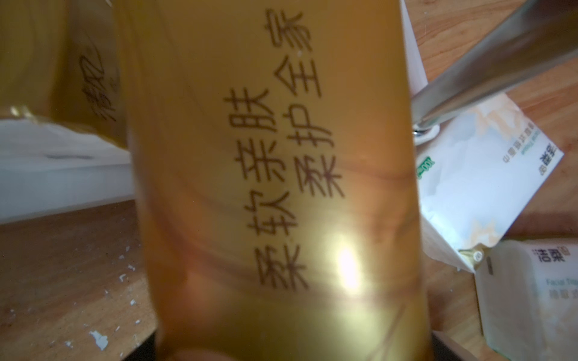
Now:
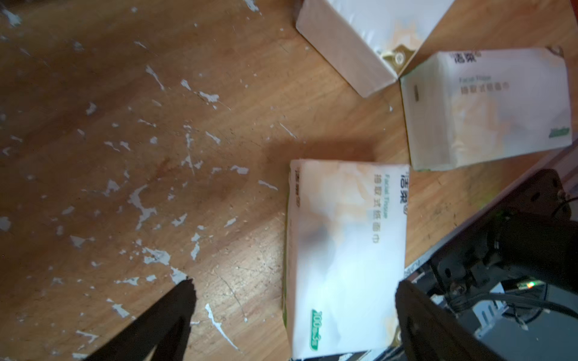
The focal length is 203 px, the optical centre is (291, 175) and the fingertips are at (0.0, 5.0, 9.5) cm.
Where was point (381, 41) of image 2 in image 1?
[459, 239]
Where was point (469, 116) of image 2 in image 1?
[562, 325]
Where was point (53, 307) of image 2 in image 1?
out of view
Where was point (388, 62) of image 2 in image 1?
[465, 257]
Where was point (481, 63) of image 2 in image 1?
[570, 263]
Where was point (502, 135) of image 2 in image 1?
out of view
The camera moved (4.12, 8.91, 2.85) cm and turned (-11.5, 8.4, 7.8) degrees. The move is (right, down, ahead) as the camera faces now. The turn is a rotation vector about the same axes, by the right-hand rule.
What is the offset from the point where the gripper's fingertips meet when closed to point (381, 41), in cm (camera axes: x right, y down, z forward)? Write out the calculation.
In image 1: (459, 239)
Lens distortion: small, but non-square pixels can throw off triangulation
Estimated depth ≈ 15.0 cm
Right of the camera ≈ 6.7 cm
Down from the camera ≈ -9.2 cm
Offset = (right, down, depth) - fingertips = (6.7, -9.2, 15.0) - (0.0, 5.0, 9.5) = (6.7, -14.2, 5.5) cm
Between the fingers? no
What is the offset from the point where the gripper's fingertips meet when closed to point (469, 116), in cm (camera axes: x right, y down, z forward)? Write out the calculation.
In image 1: (562, 325)
Lens distortion: small, but non-square pixels can throw off triangulation
Estimated depth ≈ 17.0 cm
Right of the camera ≈ 15.0 cm
Down from the camera ≈ -4.6 cm
Offset = (right, down, depth) - fingertips = (15.0, -4.6, 17.0) - (0.0, 5.0, 9.5) = (15.0, -9.6, 7.5) cm
Between the fingers? no
